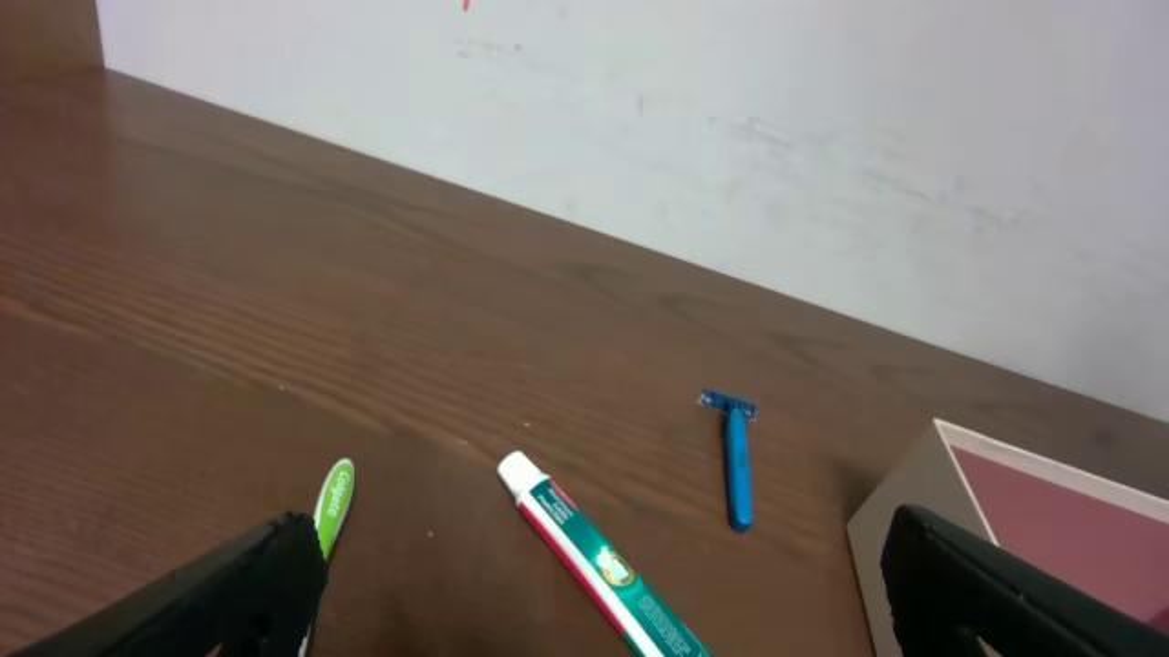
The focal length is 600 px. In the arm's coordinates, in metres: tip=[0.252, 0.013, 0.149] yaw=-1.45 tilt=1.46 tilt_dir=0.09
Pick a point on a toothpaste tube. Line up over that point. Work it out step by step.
Toothpaste tube: at (640, 614)
Going straight down, the gripper lands: below the picture
Error right in the picture ~ 0.070 m
Error up in the picture ~ 0.086 m
Picture right, in the arm's axes = (cos(yaw), sin(yaw)) = (cos(-1.45), sin(-1.45)) = (0.121, -0.993)
Picture up, in the arm's axes = (-sin(yaw), cos(yaw)) = (0.993, 0.121)
Move = error right * picture right + error up * picture up = 0.070 * (0.121, -0.993) + 0.086 * (0.993, 0.121) = (0.094, -0.059) m
Goal = tip + move = (0.252, 0.013) + (0.094, -0.059) = (0.346, -0.046) m
Length of the move = sqrt(0.094**2 + (-0.059)**2) = 0.111 m
Lined up before moving (within 0.02 m)? 0.111 >= 0.02, so no
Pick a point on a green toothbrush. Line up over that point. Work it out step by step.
Green toothbrush: at (335, 500)
Going straight down, the gripper lands: below the picture
Error right in the picture ~ -0.069 m
Error up in the picture ~ 0.116 m
Picture right, in the arm's axes = (cos(yaw), sin(yaw)) = (cos(-1.45), sin(-1.45)) = (0.121, -0.993)
Picture up, in the arm's axes = (-sin(yaw), cos(yaw)) = (0.993, 0.121)
Move = error right * picture right + error up * picture up = -0.069 * (0.121, -0.993) + 0.116 * (0.993, 0.121) = (0.107, 0.083) m
Goal = tip + move = (0.252, 0.013) + (0.107, 0.083) = (0.359, 0.096) m
Length of the move = sqrt(0.107**2 + 0.083**2) = 0.135 m
Lined up before moving (within 0.02 m)? 0.135 >= 0.02, so no
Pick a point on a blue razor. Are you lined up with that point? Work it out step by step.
Blue razor: at (740, 409)
Going straight down, the gripper lands: below the picture
Error right in the picture ~ 0.153 m
Error up in the picture ~ 0.249 m
Picture right, in the arm's axes = (cos(yaw), sin(yaw)) = (cos(-1.45), sin(-1.45)) = (0.121, -0.993)
Picture up, in the arm's axes = (-sin(yaw), cos(yaw)) = (0.993, 0.121)
Move = error right * picture right + error up * picture up = 0.153 * (0.121, -0.993) + 0.249 * (0.993, 0.121) = (0.266, -0.122) m
Goal = tip + move = (0.252, 0.013) + (0.266, -0.122) = (0.518, -0.109) m
Length of the move = sqrt(0.266**2 + (-0.122)**2) = 0.293 m
Lined up (within 0.02 m)? 0.293 >= 0.02, so no
